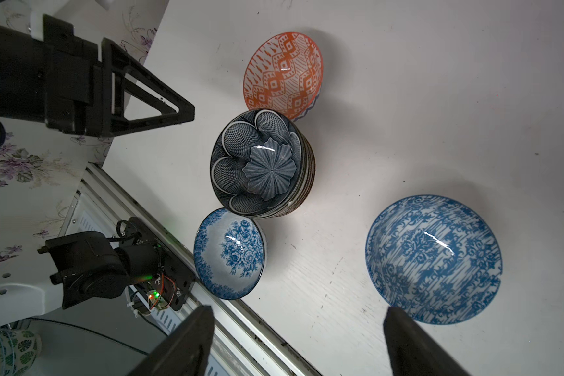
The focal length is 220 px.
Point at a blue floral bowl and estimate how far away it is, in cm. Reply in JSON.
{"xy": [230, 252], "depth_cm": 34.9}
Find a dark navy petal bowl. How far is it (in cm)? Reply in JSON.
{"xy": [260, 165], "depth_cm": 28.3}
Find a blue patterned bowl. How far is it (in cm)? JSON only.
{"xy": [434, 259], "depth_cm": 25.1}
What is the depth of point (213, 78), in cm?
40.7
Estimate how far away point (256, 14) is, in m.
0.383
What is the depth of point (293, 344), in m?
0.313
